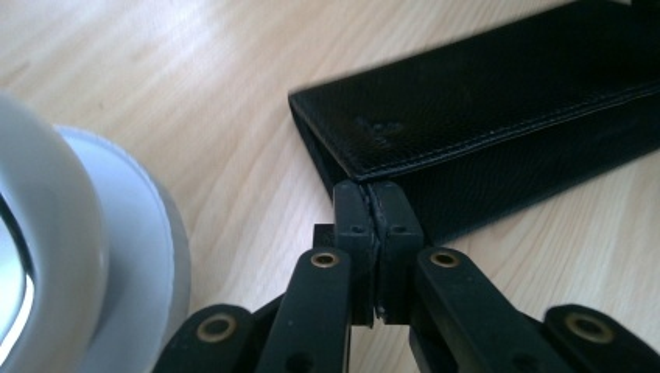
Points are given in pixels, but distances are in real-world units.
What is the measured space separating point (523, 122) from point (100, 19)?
0.253 meters

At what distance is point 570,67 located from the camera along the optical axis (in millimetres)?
152

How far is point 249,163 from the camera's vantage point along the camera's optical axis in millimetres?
171

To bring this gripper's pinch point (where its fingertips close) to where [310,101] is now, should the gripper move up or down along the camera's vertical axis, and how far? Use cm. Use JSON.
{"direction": "up", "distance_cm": 4.7}

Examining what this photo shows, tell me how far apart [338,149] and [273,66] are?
100 millimetres

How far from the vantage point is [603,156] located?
16.2cm

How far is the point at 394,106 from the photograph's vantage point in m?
0.142

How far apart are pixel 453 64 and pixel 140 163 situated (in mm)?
165

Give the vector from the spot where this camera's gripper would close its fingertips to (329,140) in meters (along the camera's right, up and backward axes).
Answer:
(-0.010, 0.025, -0.017)

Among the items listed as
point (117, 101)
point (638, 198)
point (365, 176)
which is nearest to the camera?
point (365, 176)

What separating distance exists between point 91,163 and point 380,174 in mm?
138

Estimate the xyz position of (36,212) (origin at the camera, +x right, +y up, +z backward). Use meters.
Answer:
(-0.070, -0.006, -0.080)

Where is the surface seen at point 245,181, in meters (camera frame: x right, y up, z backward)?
(-0.042, 0.003, -0.167)

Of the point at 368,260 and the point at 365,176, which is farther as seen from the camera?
the point at 365,176

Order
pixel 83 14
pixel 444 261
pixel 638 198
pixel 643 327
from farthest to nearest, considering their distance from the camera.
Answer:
pixel 83 14
pixel 638 198
pixel 643 327
pixel 444 261

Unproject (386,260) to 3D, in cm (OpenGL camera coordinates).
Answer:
(1.3, -1.7, -7.9)

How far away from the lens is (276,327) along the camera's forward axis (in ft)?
0.179

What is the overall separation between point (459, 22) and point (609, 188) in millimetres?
126

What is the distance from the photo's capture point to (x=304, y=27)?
21.0 centimetres

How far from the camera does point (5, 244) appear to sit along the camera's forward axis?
0.076 metres

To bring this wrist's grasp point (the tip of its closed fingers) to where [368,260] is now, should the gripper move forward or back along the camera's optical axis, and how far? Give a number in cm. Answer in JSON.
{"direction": "back", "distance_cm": 3.4}

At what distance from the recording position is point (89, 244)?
0.099 m

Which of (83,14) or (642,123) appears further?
(83,14)

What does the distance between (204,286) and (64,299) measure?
0.210 ft

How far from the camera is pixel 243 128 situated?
0.180 m

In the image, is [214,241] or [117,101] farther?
[117,101]

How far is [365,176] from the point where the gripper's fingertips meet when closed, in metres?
0.013
